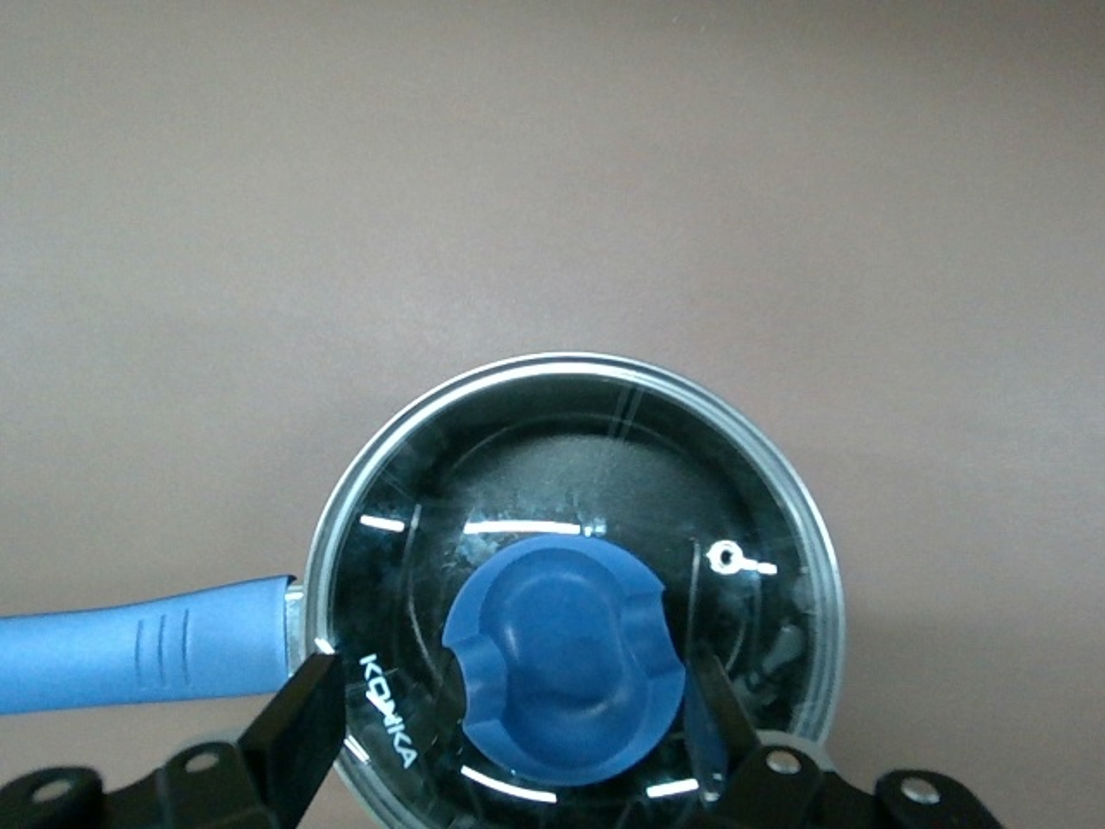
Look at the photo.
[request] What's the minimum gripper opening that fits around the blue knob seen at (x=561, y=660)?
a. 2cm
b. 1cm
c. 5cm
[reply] c
